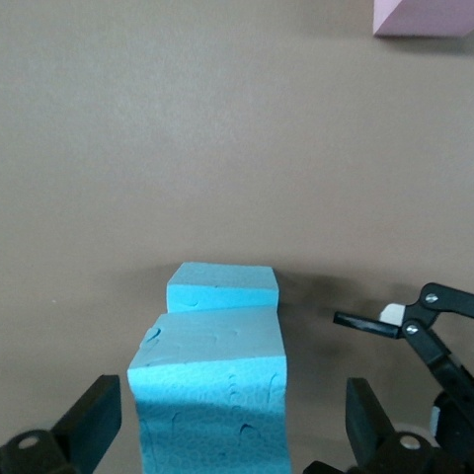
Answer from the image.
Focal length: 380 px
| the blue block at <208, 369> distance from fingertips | 3.8cm |
